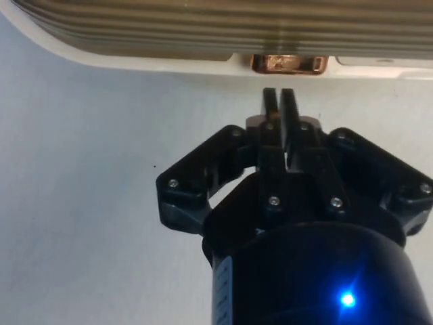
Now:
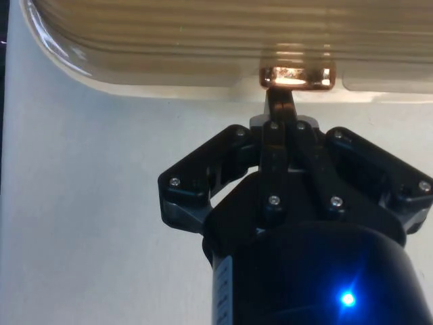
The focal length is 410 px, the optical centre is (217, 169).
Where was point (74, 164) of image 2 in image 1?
[52, 144]
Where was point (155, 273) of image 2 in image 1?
[148, 265]
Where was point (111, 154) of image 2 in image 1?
[95, 132]
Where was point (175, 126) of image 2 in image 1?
[168, 100]
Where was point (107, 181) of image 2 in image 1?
[92, 163]
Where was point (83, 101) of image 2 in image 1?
[60, 70]
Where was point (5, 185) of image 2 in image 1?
out of view
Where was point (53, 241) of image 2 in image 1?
[32, 230]
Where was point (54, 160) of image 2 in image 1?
[29, 139]
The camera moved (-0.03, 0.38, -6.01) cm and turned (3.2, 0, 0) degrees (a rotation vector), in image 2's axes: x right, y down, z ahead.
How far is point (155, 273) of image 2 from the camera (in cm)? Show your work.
Same point in image 1: (148, 265)
Lens distortion: small
Without the rotation = (148, 265) rotated by (-3.2, 0, 0) degrees = (147, 290)
Disparity in y = 290 − 273 = 17 px
Pixels from centre = 290 − 169 = 121 px
Depth = (focal length × move down − pixels from centre × move ahead) / disparity = (410 × 0.38 − 121 × (-6.01)) / 17 = (155.8 − (-727.21)) / 17 = 883.01 / 17 = 51.9 cm
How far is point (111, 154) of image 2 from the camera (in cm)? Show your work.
Same point in image 1: (95, 132)
Lens distortion: small
Without the rotation = (95, 132) rotated by (-3.2, 0, 0) degrees = (95, 155)
Disparity in x = 95 − 111 = -16 px
Pixels from centre = 95 − 217 = -122 px
Depth = (focal length × move right − pixels from centre × move ahead) / disparity = (410 × (-0.03) − (-122) × (-6.01)) / (-16) = (-12.3 − 733.22) / (-16) = -745.52 / (-16) = 46.6 cm
